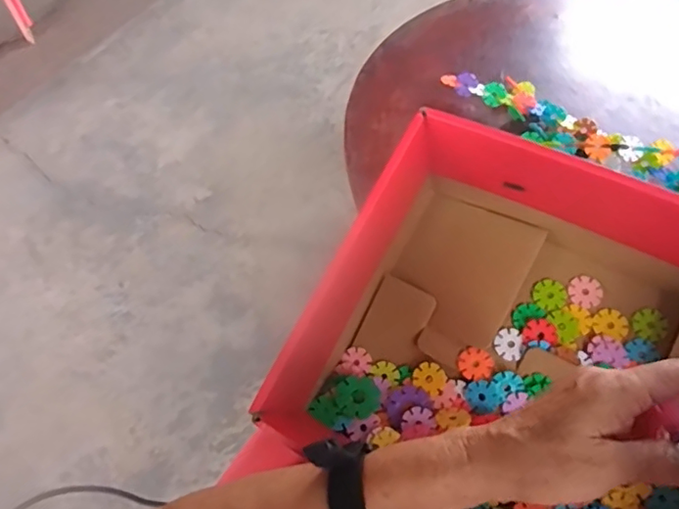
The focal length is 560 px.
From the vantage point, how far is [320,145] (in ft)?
4.661

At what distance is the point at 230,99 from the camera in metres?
1.547

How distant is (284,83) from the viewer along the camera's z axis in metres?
1.583

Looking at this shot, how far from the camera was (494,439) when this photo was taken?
0.978ft

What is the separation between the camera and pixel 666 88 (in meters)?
0.826

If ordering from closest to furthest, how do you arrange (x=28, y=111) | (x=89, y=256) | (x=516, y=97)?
(x=516, y=97) → (x=89, y=256) → (x=28, y=111)

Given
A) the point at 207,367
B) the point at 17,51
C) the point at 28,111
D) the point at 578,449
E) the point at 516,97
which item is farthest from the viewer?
the point at 17,51

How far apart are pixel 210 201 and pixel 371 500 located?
42.88 inches

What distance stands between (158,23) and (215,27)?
0.173 meters

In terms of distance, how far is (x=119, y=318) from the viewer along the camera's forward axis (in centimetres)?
113.8

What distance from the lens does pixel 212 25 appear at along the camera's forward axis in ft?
5.556

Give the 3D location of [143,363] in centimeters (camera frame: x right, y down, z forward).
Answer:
(-38.3, 21.3, 109.7)

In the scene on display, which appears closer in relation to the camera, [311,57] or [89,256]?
[89,256]

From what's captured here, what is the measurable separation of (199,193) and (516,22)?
0.786 m

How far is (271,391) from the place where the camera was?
1.354ft

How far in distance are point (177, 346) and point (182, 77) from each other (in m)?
0.818

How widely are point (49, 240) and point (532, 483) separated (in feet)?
3.940

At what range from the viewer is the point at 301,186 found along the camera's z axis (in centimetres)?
134.2

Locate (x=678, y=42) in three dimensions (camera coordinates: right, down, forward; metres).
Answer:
(0.566, -0.354, 0.939)

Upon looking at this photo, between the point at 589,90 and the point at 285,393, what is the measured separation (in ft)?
2.072

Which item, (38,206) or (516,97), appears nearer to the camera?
(516,97)

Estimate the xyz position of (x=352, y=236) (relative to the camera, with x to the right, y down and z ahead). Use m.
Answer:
(0.010, -0.014, 0.431)

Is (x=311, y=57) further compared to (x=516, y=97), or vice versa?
(x=311, y=57)
